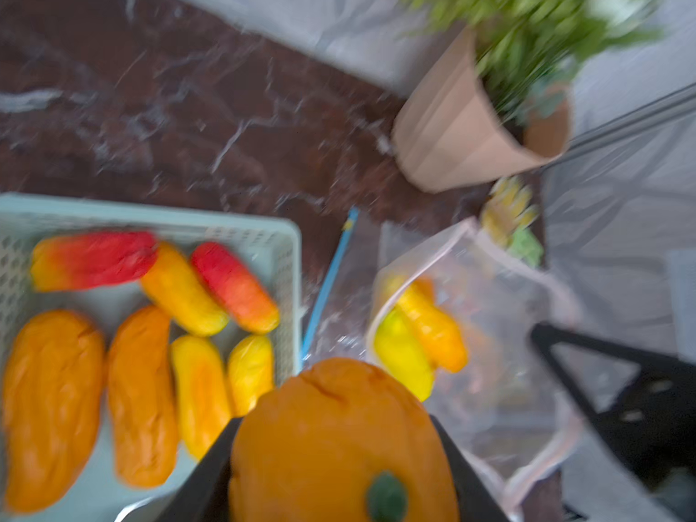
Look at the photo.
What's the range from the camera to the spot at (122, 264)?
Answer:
Approximately 25.9cm.
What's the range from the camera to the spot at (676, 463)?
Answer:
Approximately 15.9cm.
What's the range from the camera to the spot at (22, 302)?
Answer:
Approximately 26.7cm.
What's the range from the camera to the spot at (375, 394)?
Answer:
Approximately 7.7cm.
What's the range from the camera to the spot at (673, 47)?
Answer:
Approximately 49.5cm.
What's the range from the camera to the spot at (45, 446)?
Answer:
Approximately 23.4cm.
